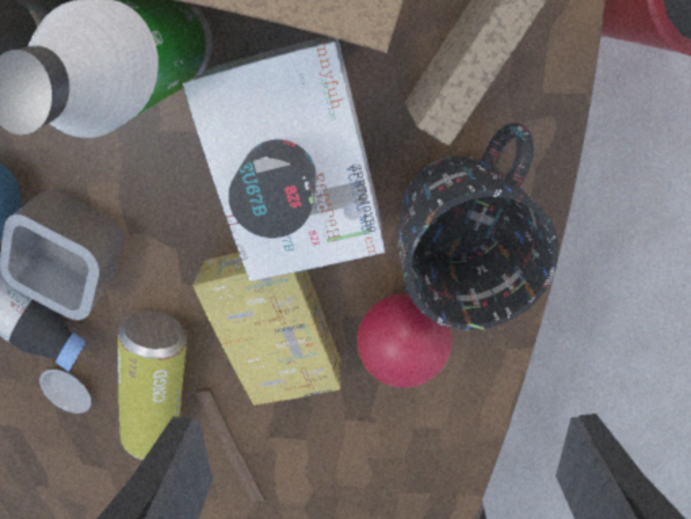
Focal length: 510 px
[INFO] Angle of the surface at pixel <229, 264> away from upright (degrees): 0
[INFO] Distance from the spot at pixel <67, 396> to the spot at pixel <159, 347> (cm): 17.8
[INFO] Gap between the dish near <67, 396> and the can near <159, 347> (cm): 3.9
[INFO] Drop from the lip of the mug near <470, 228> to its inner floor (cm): 7.6
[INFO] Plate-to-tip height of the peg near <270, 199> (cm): 3.3
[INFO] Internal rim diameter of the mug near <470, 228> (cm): 8.1
